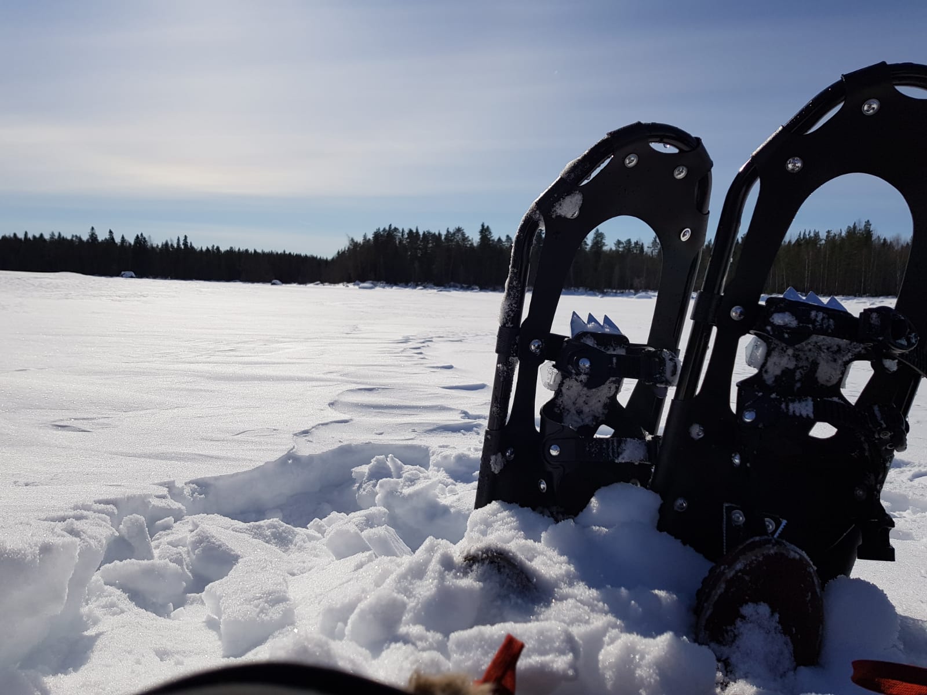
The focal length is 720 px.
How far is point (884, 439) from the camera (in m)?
0.670
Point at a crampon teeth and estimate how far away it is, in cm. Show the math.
Position in the image: (813, 299)
Opposite edges: (783, 293), (846, 307)
Size in pixels = √((846 − 783)² + (307 − 293)²) = 65 px
Real size ≈ 6.2 cm
Distance = focal length × real size ÷ size in pixels = 720 × 6.2 ÷ 65 = 68.7 cm
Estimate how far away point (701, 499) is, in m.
0.710
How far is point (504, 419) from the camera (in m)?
0.812
